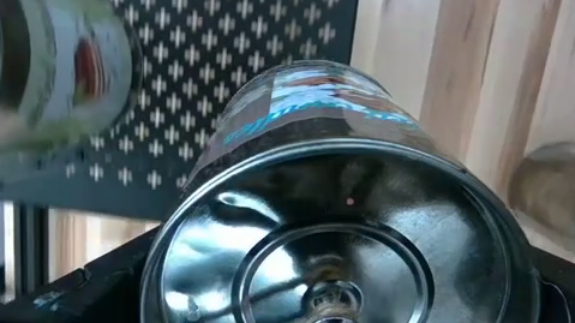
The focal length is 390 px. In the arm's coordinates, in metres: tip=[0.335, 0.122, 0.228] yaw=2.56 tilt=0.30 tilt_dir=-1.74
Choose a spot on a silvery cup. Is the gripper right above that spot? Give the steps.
Silvery cup: at (339, 229)
Where the gripper would land: (322, 247)
Gap right in the picture ≈ 0.005 m
Gap up in the picture ≈ 0.013 m
Picture right, in the arm's axes = (cos(yaw), sin(yaw)) = (cos(2.56), sin(2.56)) = (-0.836, 0.549)
Picture up, in the arm's axes = (-sin(yaw), cos(yaw)) = (-0.549, -0.836)
Move = gap right × picture right + gap up × picture up = 0.005 × (-0.836, 0.549) + 0.013 × (-0.549, -0.836) = (-0.011, -0.008) m
New position = tip + move = (0.335, 0.122) + (-0.011, -0.008) = (0.324, 0.114) m
Length of the move = √((-0.011)² + (-0.008)²) = 0.014 m
Lined up (within 0.02 m)? 0.014 < 0.02, so yes
